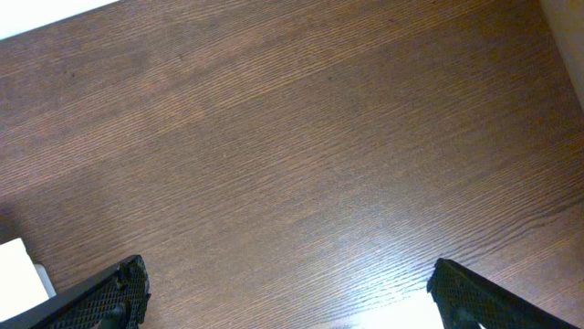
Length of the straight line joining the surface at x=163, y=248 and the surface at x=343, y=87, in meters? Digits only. 0.260
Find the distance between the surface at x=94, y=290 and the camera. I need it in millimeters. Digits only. 70
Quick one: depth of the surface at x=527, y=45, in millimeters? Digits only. 356
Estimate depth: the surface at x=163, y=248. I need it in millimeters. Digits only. 308
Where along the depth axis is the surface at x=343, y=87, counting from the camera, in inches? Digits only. 13.1
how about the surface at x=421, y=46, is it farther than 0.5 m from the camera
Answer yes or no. no
